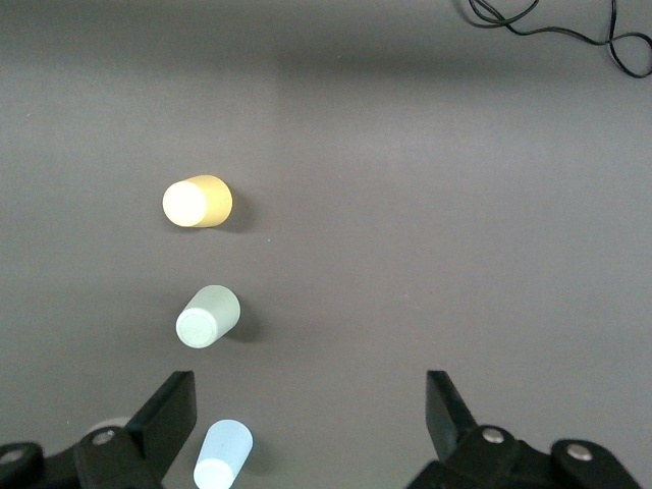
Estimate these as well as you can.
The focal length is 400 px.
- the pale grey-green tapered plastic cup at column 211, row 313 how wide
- 6.5 centimetres
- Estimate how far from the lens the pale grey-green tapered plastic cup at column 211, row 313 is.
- 51.8 centimetres
